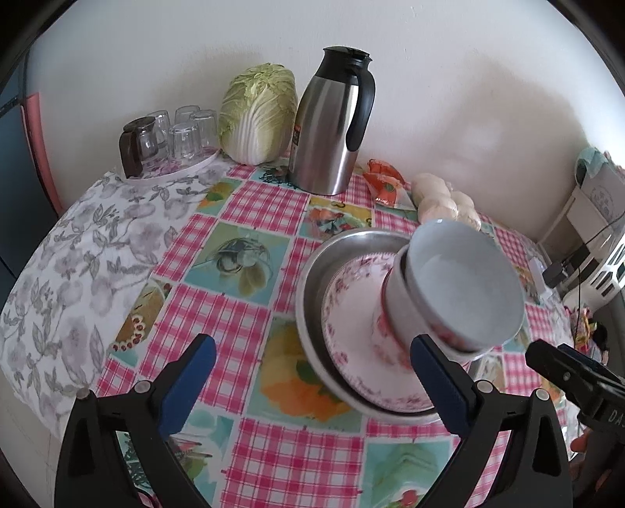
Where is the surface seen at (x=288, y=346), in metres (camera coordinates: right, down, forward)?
(-0.025, 0.084, 0.249)

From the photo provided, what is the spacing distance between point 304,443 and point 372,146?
1.987ft

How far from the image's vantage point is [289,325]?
0.27m

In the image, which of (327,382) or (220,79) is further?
(220,79)

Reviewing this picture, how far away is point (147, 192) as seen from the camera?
1.197 ft

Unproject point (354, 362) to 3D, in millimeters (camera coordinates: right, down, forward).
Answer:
(41, 90, 217)

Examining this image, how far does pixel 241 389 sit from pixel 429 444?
0.718ft

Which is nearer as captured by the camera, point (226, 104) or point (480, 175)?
point (226, 104)

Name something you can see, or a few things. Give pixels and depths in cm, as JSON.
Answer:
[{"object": "steel thermos jug", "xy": [332, 121], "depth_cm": 33.3}, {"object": "pink-flowered plate", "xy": [352, 297], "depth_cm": 26.1}, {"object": "white bowl", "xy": [465, 281], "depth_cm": 17.2}, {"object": "napa cabbage", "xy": [258, 113], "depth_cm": 34.6}, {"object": "steel dish", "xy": [344, 242], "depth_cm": 28.0}, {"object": "orange packet", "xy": [385, 184], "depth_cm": 42.1}]

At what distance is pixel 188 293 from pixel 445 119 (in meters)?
0.64

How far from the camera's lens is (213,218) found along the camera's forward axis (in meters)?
0.34

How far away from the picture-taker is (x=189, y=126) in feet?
1.20

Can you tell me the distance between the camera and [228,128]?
37.4 cm

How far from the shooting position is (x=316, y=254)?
25.3cm

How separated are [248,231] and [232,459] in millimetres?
294

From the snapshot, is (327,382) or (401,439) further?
(401,439)

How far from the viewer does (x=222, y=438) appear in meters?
0.17

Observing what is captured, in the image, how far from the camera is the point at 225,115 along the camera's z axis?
0.35 metres
